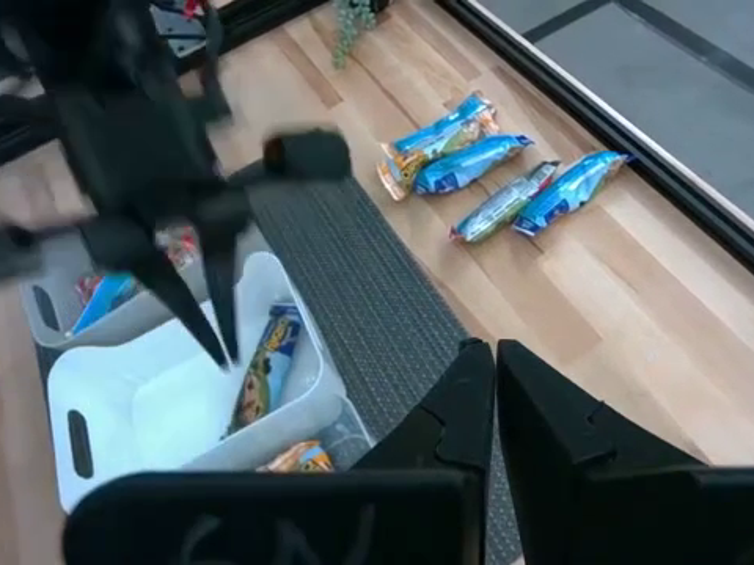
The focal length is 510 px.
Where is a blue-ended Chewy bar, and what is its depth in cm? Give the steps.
Location: (577, 185)
Edges: (521, 232), (617, 152)
Span in the image = sqrt((617 - 521)**2 + (232 - 152)**2) = 125 px
Real span ~ 12.2 cm
Distance from the camera = focal length * real span / span in the image = 510 * 12.2 / 125 = 49.8 cm
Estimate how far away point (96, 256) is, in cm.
22.8
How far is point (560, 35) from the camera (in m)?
1.880
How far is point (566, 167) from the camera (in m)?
0.517
